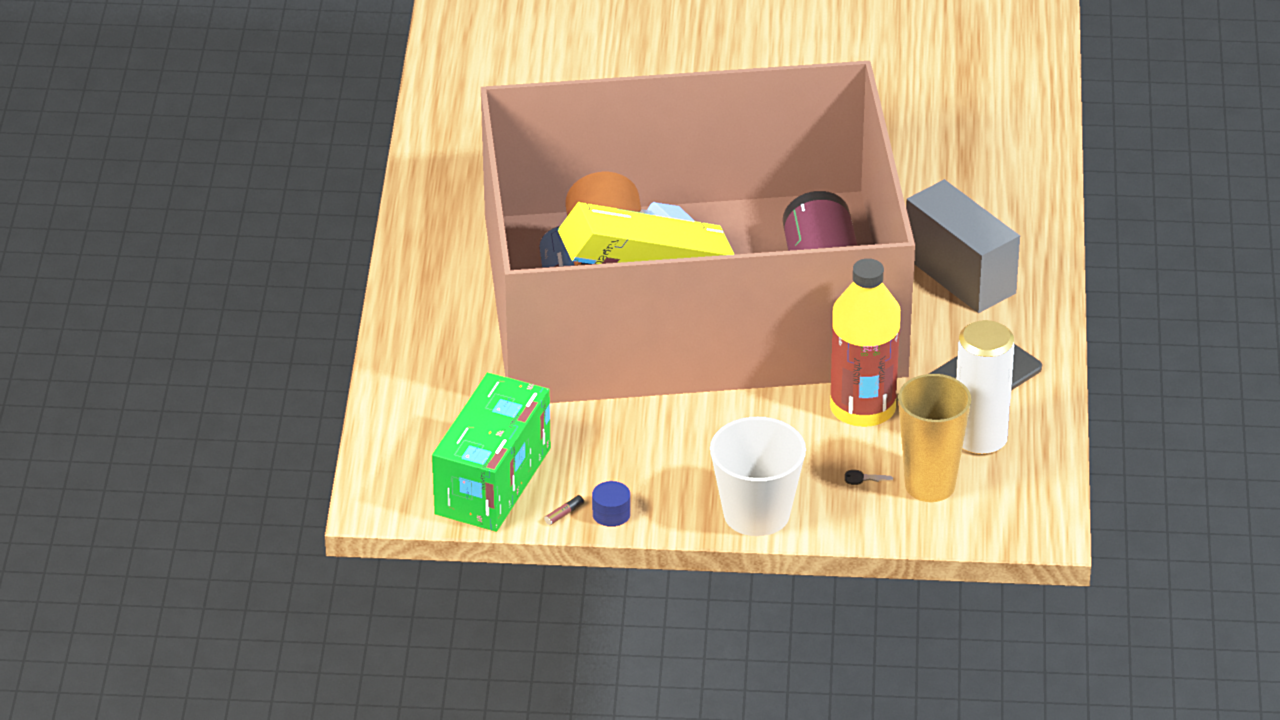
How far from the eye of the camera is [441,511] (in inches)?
170.08

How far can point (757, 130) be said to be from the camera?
462.9cm

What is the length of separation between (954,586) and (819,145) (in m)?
1.051

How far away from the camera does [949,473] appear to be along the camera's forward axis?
4316 mm

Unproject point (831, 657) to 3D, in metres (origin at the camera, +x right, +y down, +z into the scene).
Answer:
(0.233, 0.362, 5.458)

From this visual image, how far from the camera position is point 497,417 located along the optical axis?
4.315 metres

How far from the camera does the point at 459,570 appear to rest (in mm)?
5576

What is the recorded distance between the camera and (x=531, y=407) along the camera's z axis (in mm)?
4326

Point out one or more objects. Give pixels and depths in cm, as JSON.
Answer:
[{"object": "cup", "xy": [932, 434], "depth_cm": 426.9}, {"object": "box", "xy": [491, 451], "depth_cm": 427.8}]

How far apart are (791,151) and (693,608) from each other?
1.019 metres

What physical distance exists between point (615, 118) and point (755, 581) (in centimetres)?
110.5

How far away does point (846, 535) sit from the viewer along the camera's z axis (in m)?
4.304

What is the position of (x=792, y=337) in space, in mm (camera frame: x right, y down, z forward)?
(150, -22, 4427)

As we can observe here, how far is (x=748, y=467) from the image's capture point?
4331 millimetres

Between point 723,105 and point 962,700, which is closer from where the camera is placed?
point 723,105

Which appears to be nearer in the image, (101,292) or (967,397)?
(967,397)

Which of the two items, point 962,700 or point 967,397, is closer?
point 967,397

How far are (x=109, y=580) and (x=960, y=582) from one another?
1054mm
